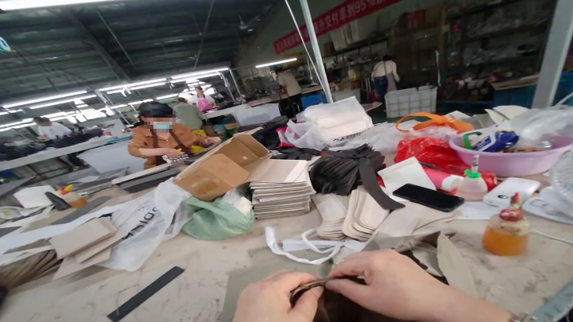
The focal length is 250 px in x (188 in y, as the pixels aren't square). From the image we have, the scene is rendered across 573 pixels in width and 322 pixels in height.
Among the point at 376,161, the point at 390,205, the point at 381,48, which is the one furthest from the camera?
the point at 381,48

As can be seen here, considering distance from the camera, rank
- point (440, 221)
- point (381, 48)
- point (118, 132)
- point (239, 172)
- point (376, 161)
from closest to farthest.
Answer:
1. point (440, 221)
2. point (239, 172)
3. point (376, 161)
4. point (118, 132)
5. point (381, 48)

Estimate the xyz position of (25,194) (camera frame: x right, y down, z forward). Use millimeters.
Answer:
(-1331, 241, 1347)

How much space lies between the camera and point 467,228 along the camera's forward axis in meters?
0.492

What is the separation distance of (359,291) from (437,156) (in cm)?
69.0

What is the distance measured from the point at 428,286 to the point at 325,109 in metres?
1.146

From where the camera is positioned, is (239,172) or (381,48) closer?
(239,172)

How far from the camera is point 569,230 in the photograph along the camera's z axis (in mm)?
431

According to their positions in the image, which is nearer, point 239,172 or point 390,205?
point 390,205

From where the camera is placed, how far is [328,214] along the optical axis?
621mm

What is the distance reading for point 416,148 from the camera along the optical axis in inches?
29.96

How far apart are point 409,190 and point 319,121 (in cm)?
67.1

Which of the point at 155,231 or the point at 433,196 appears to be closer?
the point at 433,196

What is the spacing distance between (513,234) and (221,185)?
0.679 meters

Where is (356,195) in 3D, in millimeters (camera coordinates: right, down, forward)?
(205, 135, 687)

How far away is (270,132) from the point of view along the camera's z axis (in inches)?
63.50

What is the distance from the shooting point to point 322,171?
0.784 meters

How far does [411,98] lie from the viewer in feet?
13.271

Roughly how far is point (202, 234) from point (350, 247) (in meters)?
0.421

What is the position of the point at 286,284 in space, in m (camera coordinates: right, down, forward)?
(0.000, 0.173, 0.240)

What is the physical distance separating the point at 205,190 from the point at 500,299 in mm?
735

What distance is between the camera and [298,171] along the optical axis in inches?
30.65

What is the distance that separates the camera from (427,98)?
149.82 inches
